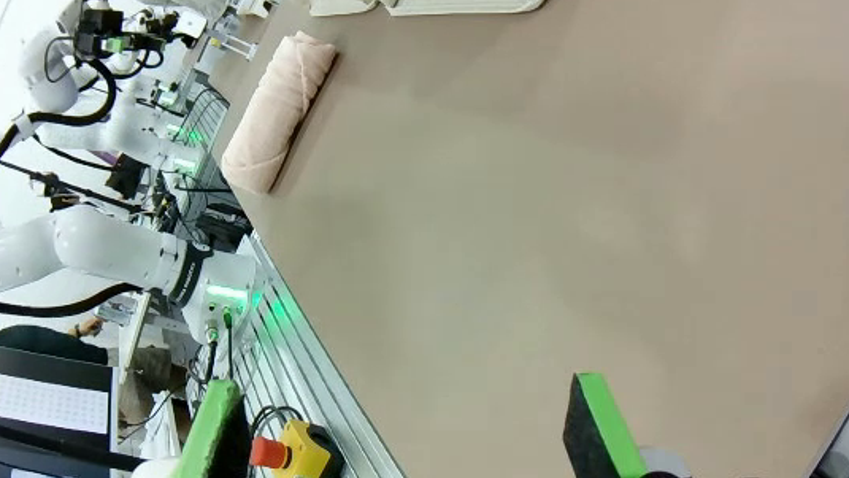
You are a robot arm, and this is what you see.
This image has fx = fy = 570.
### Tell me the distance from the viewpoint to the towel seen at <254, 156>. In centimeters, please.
71 centimeters.

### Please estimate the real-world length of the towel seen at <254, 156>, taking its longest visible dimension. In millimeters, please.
216 millimeters.

